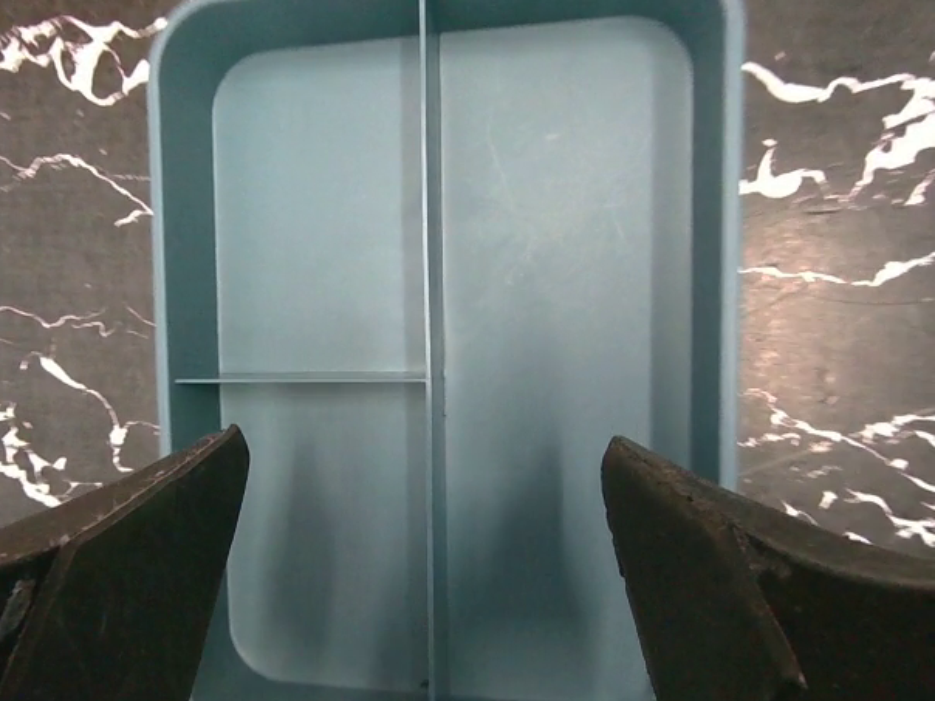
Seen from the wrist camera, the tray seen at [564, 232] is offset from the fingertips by 4.1 cm to the right.
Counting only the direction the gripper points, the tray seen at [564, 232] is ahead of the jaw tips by 6.5 cm.
